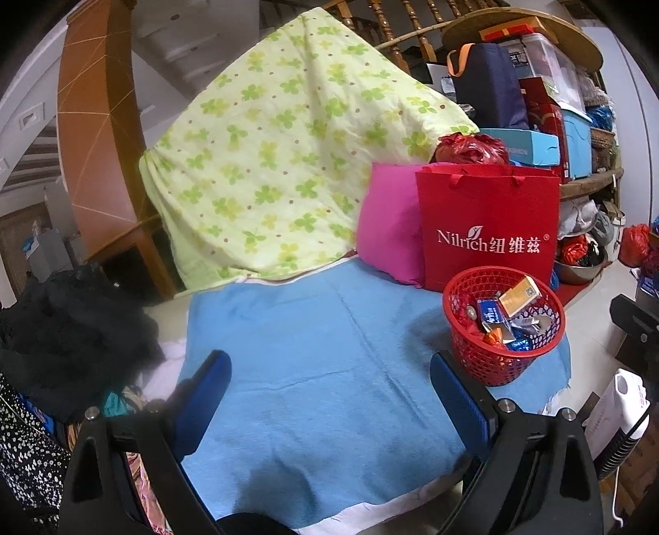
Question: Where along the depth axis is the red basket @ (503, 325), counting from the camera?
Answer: 36.0 cm

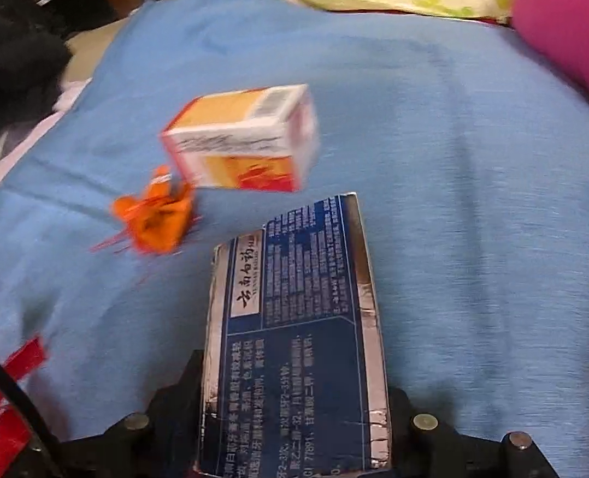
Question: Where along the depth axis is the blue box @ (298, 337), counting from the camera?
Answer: 8.6 cm

